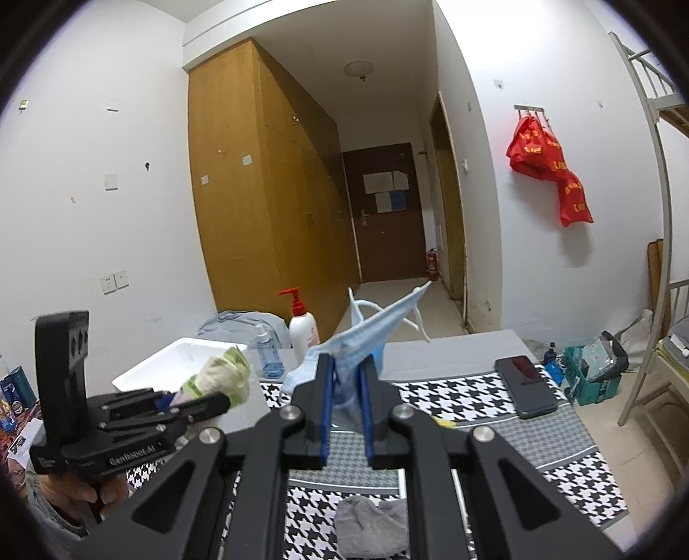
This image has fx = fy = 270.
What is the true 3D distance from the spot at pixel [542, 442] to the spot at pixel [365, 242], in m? approx. 3.80 m
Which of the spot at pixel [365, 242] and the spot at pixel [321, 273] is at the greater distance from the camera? the spot at pixel [365, 242]
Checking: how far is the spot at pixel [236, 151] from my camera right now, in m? approx. 1.38 m
